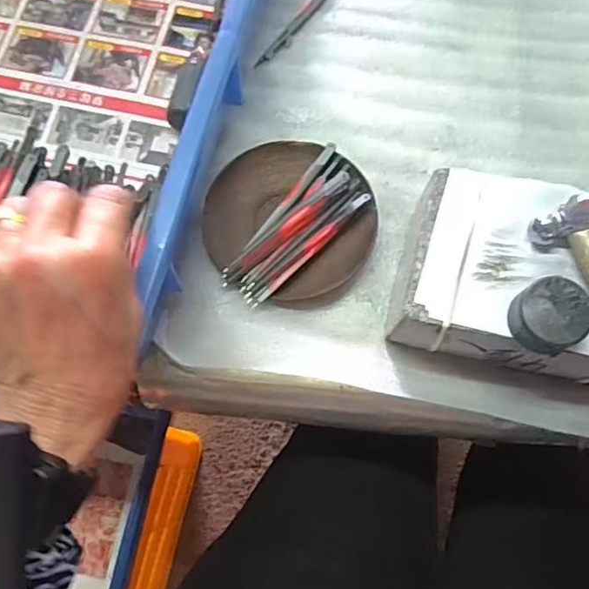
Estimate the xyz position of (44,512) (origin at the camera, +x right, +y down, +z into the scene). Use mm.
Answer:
(-101, 89, 212)

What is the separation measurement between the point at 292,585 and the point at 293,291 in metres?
0.207

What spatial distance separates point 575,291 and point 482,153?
15.6cm

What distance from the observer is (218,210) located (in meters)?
0.386

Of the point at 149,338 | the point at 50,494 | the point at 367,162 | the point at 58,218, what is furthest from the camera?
the point at 367,162

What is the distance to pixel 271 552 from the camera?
38.1cm

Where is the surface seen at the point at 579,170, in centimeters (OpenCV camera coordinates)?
(20.2, -8.5, 40.7)

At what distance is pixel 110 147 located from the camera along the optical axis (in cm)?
40.9

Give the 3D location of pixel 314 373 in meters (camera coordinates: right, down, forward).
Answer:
(0.011, 0.051, 0.336)

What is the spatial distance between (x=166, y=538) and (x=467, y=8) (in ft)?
2.397

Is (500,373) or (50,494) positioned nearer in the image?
(50,494)

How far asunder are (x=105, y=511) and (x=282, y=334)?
0.379 meters

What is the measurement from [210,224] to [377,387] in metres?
0.158

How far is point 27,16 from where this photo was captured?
0.451 m

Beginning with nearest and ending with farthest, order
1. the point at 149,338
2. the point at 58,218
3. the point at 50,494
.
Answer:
the point at 50,494 → the point at 58,218 → the point at 149,338

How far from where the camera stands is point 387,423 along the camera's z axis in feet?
1.233

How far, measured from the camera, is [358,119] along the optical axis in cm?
41.8

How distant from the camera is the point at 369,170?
400 millimetres

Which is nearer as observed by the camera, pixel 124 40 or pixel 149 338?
pixel 149 338

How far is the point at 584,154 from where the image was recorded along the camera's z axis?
410 mm

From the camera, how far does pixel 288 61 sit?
1.436ft

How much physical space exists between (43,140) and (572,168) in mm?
384
